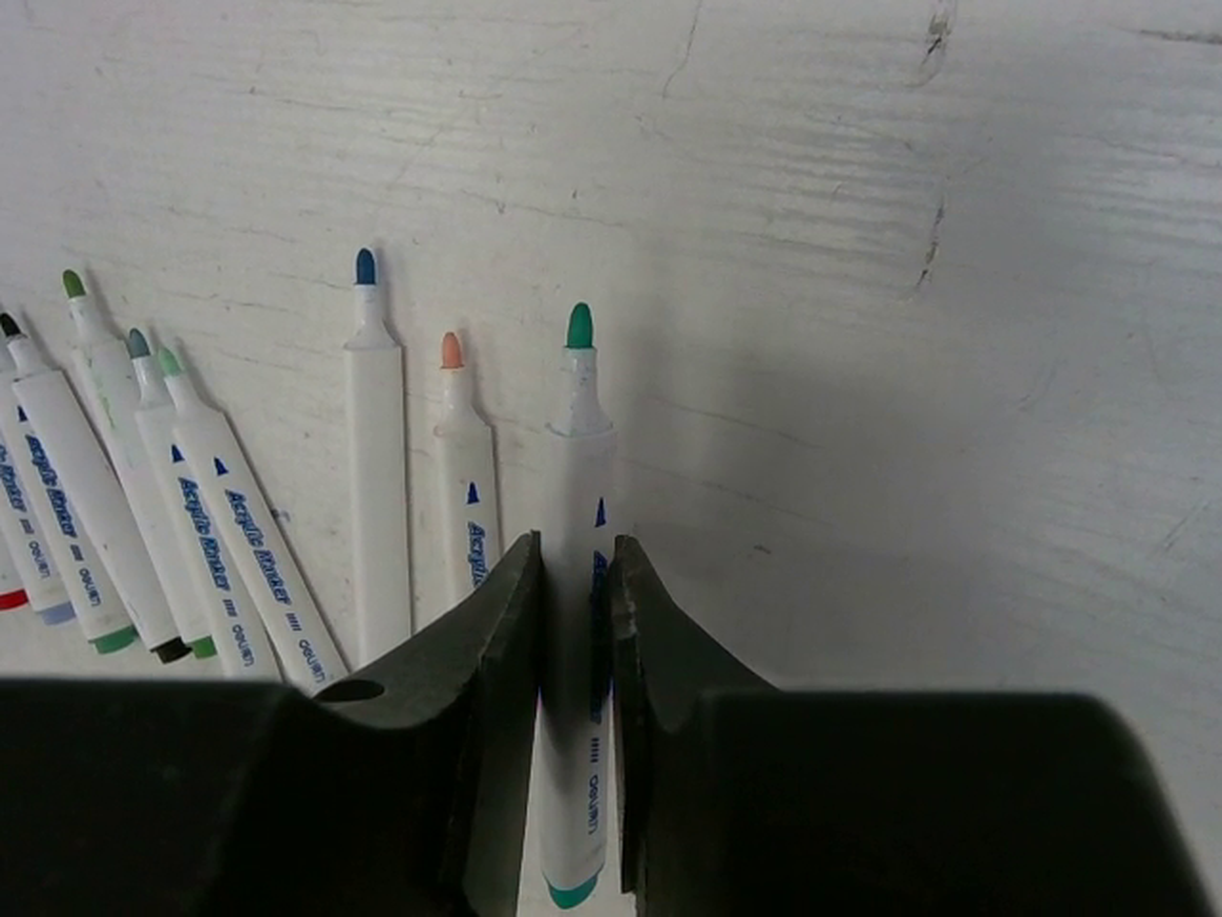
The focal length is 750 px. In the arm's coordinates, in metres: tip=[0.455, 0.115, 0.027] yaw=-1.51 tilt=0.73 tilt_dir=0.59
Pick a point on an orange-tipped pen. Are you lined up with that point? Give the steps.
Orange-tipped pen: at (451, 352)
Going straight down, the gripper lands at: (603, 535)
Gap right in the image ~ -0.031 m
Gap up in the image ~ 0.037 m
Image right, in the arm's axes = (cos(yaw), sin(yaw)) = (cos(-1.51), sin(-1.51)) = (0.061, -0.998)
Image up, in the arm's axes = (-sin(yaw), cos(yaw)) = (0.998, 0.061)
Move = gap right * image right + gap up * image up = -0.031 * (0.061, -0.998) + 0.037 * (0.998, 0.061) = (0.035, 0.033) m
Goal = tip + move = (0.455, 0.115) + (0.035, 0.033) = (0.490, 0.148) m
Distance to move = sqrt(0.035**2 + 0.033**2) = 0.048 m
Lined up (within 0.02 m)? 0.048 >= 0.02, so no
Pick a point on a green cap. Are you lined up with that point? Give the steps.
Green cap: at (117, 640)
Going straight down, the gripper lands at: (603, 535)
Gap right in the image ~ -0.170 m
Gap up in the image ~ -0.064 m
Image right, in the arm's axes = (cos(yaw), sin(yaw)) = (cos(-1.51), sin(-1.51)) = (0.061, -0.998)
Image up, in the arm's axes = (-sin(yaw), cos(yaw)) = (0.998, 0.061)
Move = gap right * image right + gap up * image up = -0.170 * (0.061, -0.998) + (-0.064) * (0.998, 0.061) = (-0.074, 0.166) m
Goal = tip + move = (0.455, 0.115) + (-0.074, 0.166) = (0.381, 0.281) m
Distance to move = sqrt((-0.074)**2 + 0.166**2) = 0.182 m
Lined up (within 0.02 m)? 0.182 >= 0.02, so no
